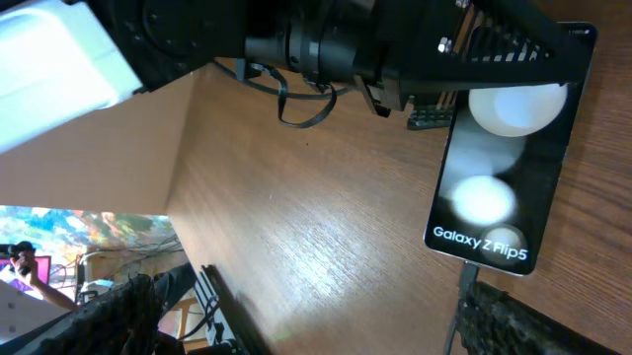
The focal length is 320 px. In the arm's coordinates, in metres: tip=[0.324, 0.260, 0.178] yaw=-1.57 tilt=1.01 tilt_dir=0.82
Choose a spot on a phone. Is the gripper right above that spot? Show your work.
Phone: at (499, 176)
Going straight down, the gripper lands at: (513, 265)
Gap right in the picture ~ 0.000 m
Gap up in the picture ~ 0.056 m
Picture right, in the arm's axes = (cos(yaw), sin(yaw)) = (cos(-1.57), sin(-1.57)) = (0.001, -1.000)
Picture up, in the arm's axes = (-sin(yaw), cos(yaw)) = (1.000, 0.001)
Move = gap right * picture right + gap up * picture up = 0.000 * (0.001, -1.000) + 0.056 * (1.000, 0.001) = (0.056, 0.000) m
Goal = tip + move = (0.324, 0.260) + (0.056, 0.000) = (0.380, 0.260) m
Distance to move = sqrt(0.056**2 + 0.000**2) = 0.056 m
Lined up (within 0.02 m)? 0.056 >= 0.02, so no
